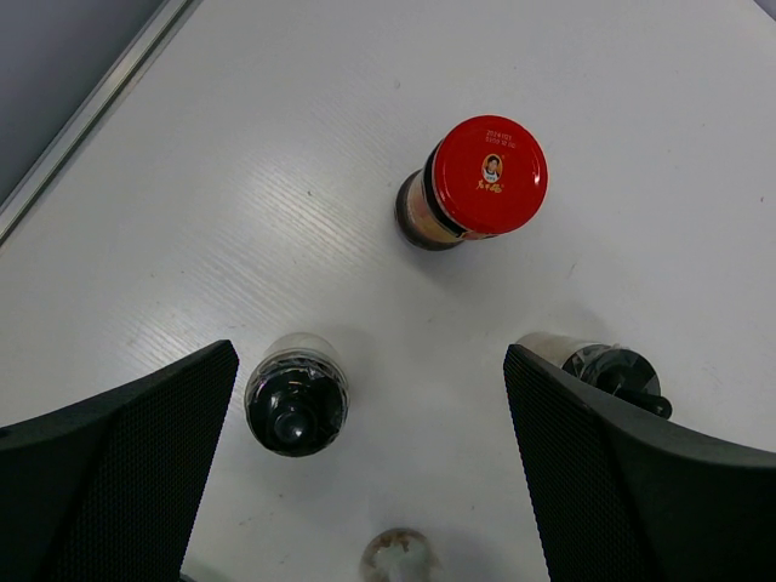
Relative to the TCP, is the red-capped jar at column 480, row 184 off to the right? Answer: Yes
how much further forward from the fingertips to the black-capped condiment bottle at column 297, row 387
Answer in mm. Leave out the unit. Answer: 41
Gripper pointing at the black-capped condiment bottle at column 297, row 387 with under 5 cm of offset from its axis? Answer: No
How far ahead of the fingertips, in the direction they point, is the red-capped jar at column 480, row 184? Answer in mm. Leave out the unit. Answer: 130
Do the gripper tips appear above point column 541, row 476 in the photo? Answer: Yes
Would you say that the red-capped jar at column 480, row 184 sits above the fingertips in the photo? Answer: Yes
